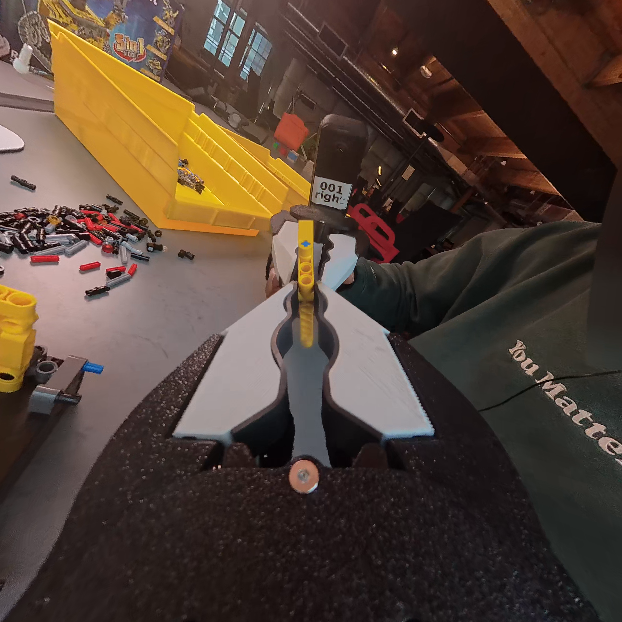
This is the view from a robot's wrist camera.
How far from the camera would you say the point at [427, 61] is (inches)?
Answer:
165.7 in
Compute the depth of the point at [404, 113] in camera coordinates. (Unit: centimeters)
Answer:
485.8 cm
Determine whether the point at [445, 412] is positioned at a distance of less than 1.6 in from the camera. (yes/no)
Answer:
No
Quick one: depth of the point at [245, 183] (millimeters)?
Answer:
475 mm
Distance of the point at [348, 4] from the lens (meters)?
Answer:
3.750 m
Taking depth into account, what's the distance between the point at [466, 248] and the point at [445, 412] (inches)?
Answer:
15.6 in
